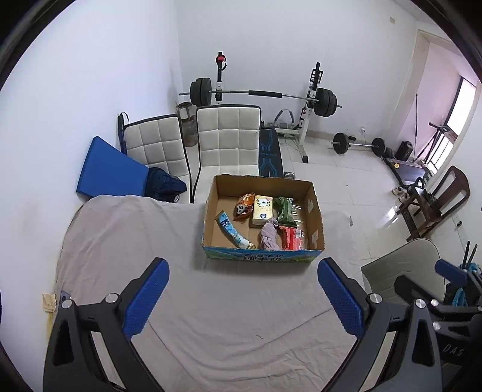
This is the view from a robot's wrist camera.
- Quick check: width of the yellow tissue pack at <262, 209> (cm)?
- Approximately 6.4 cm
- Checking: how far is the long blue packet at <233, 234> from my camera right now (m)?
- Approximately 0.560 m
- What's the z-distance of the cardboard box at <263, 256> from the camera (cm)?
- Approximately 49.0 cm
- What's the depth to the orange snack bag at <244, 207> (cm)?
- Approximately 59.0 cm
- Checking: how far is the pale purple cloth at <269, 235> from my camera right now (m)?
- Approximately 0.548 m
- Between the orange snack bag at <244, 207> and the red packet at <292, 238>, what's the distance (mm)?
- Approximately 180 mm
